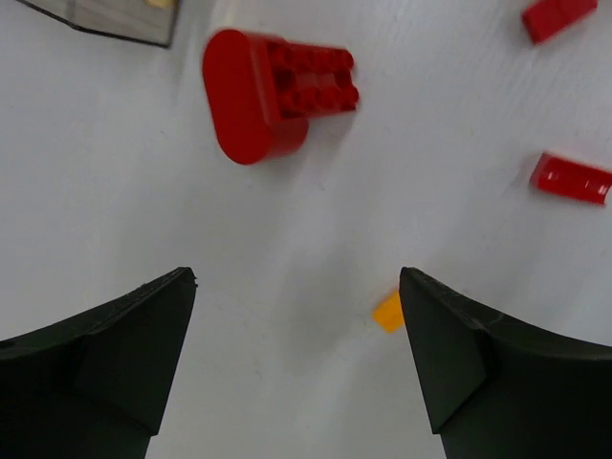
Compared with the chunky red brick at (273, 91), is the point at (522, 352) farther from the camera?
No

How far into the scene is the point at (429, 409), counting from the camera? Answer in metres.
0.114 m

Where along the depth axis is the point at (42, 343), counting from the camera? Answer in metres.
0.077 m

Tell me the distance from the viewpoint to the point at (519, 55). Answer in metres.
0.166 m

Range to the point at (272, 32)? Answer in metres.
0.199 m

